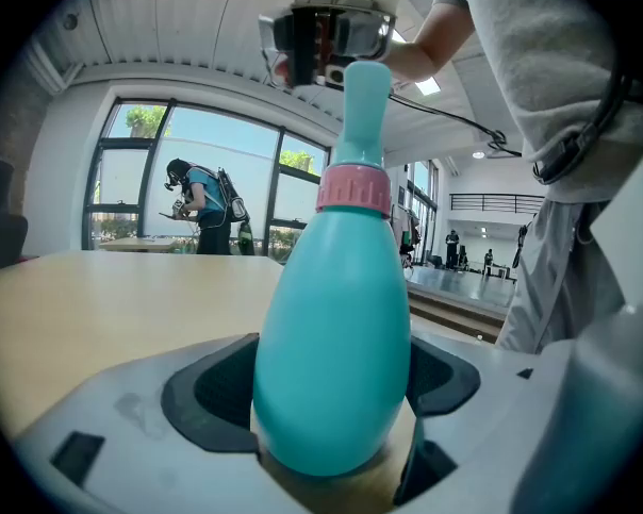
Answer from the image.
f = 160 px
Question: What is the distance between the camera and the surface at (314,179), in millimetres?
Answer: Somewhere near 2621 millimetres.

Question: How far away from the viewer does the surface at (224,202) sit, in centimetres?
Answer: It's about 114.8 centimetres away.

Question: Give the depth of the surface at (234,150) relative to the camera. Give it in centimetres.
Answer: Approximately 190.1 centimetres.

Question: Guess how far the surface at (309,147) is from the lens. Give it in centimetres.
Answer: I'd say 248.7 centimetres.

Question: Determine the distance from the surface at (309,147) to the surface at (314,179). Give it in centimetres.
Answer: It's about 59.8 centimetres.

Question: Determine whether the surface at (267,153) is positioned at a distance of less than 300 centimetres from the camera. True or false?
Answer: true

